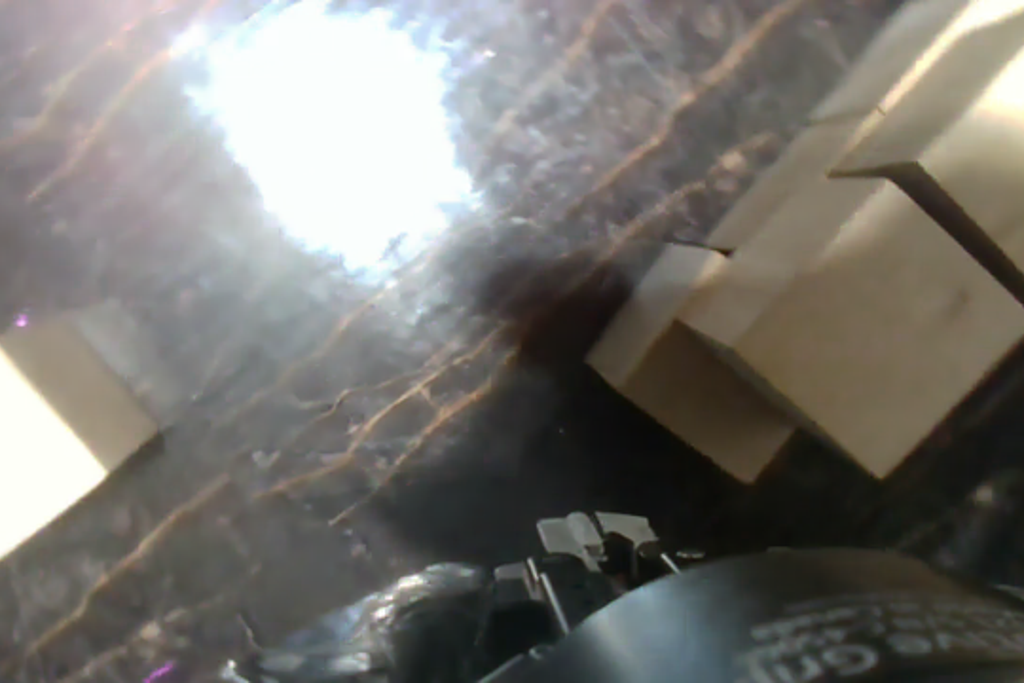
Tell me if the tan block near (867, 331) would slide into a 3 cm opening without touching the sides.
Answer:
No
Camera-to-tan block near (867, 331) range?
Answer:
19.4 cm
